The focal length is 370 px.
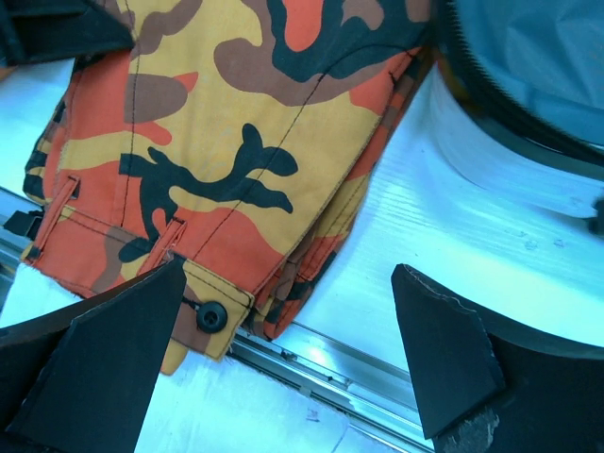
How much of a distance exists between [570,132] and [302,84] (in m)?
0.147

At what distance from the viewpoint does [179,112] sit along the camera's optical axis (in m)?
0.239

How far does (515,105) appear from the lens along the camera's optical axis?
0.120 meters

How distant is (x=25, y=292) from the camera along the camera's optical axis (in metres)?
0.294

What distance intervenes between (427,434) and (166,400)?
207 millimetres

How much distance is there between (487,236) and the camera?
0.727ft

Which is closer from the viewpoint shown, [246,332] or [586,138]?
[586,138]

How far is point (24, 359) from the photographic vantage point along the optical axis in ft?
0.216

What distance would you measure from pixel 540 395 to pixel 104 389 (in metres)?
0.095

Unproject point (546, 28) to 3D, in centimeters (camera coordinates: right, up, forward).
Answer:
(13.3, 11.0, 19.8)

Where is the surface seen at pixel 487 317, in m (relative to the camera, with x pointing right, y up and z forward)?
(0.047, -0.021, 0.092)

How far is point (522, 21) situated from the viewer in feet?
0.645

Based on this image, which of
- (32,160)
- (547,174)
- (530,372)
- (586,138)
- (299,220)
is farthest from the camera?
(32,160)

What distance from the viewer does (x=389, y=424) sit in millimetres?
227

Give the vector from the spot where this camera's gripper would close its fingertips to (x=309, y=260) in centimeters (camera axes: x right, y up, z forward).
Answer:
(1.1, -0.1, 8.5)

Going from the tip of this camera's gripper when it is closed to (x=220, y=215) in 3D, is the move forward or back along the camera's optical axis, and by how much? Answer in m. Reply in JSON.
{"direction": "forward", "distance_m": 0.079}

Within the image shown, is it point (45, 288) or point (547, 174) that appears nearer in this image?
point (547, 174)

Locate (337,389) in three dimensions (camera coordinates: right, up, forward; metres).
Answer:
(0.023, -0.101, 0.237)

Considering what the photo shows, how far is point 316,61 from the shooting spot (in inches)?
8.67

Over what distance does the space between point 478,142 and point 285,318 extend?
0.151 meters

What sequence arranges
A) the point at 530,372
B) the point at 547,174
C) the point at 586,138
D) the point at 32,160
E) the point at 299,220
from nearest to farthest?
the point at 530,372, the point at 586,138, the point at 547,174, the point at 299,220, the point at 32,160

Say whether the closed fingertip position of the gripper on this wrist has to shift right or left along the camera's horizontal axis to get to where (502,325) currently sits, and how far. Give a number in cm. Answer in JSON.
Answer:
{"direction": "right", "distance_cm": 5.4}

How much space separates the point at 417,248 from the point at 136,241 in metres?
0.178

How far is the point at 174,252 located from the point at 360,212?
0.121 m

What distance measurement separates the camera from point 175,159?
0.780ft

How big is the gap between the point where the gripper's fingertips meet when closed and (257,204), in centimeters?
8.4

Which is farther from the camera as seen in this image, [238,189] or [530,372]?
[238,189]
